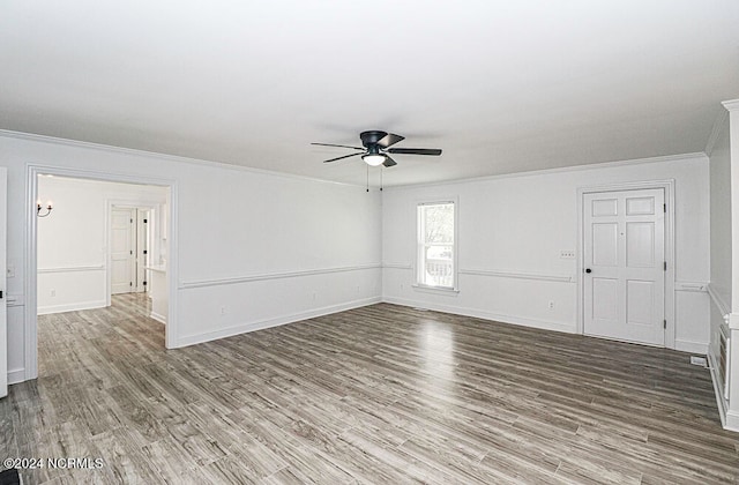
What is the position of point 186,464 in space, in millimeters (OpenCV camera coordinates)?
(-1154, 1402, 2334)

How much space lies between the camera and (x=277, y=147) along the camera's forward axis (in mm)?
4199

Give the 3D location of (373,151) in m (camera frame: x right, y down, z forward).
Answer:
(0.04, -0.86, 3.53)

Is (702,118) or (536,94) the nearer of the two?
(536,94)

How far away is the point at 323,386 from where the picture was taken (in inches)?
141

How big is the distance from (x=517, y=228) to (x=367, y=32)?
4.93 m

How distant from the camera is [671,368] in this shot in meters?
4.05

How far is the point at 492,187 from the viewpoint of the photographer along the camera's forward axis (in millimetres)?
6316

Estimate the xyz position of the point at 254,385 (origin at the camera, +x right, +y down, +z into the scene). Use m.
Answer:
(-1.12, 1.39, 3.61)

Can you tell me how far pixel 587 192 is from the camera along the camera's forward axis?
539 centimetres

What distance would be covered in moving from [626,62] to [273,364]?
4.11m

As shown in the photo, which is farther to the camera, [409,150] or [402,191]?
[402,191]

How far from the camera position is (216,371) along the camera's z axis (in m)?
3.97

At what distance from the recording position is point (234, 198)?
5406mm

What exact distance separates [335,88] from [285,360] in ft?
10.2

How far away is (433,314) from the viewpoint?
22.0ft

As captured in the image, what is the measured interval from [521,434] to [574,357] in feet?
7.18

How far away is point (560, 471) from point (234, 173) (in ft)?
16.5

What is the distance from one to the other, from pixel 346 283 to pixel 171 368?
12.0 ft

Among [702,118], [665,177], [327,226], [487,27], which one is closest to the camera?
[487,27]

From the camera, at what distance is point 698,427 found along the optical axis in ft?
9.14

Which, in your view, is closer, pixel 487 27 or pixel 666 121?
pixel 487 27

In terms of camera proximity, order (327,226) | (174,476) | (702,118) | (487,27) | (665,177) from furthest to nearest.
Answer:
(327,226) > (665,177) > (702,118) > (174,476) > (487,27)
